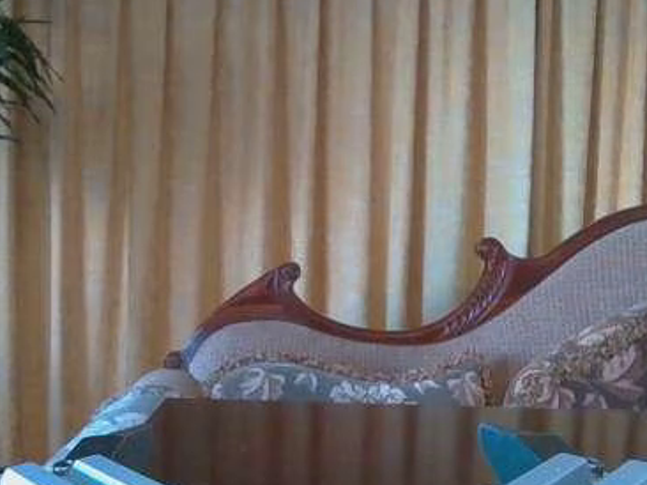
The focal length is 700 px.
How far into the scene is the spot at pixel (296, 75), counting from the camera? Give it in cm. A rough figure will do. Approximately 246cm.
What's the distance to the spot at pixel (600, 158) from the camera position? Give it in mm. That's 2540mm.
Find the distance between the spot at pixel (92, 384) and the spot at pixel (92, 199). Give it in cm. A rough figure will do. 68cm or so.
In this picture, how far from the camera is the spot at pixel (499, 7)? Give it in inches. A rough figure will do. Roughly 97in from the viewpoint.
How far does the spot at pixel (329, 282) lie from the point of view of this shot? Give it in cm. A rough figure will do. About 249cm from the camera.
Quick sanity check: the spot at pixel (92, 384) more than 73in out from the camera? yes
